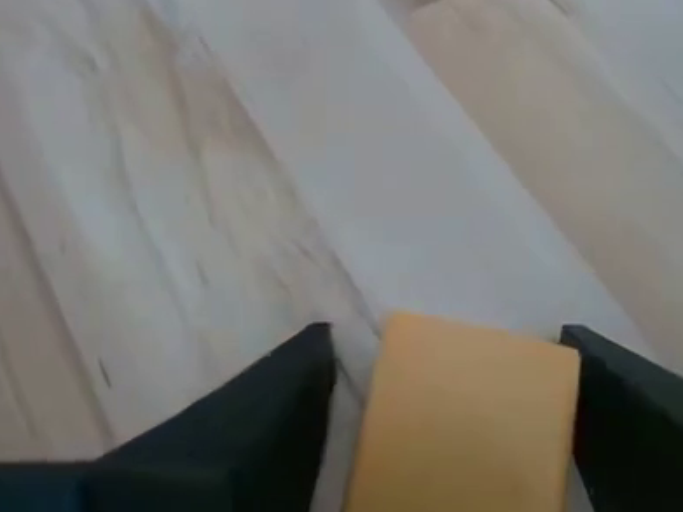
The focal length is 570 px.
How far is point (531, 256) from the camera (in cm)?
11.4
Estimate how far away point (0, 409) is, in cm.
10.2
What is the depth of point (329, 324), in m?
0.107
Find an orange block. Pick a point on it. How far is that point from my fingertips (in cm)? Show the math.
Where the fingertips would meet: at (443, 352), depth ≈ 10.9 cm
Orange block: at (465, 435), depth ≈ 7.3 cm
Ahead = object depth - fingertip depth = 7.3 - 10.9 = -3.6 cm
Right of the fingertips ≈ -0.1 cm
Down from the fingertips ≈ 0.5 cm
Total distance = √(ahead² + right² + down²) = √((-3.6)² + (-0.1)² + 0.5²) = 3.6 cm
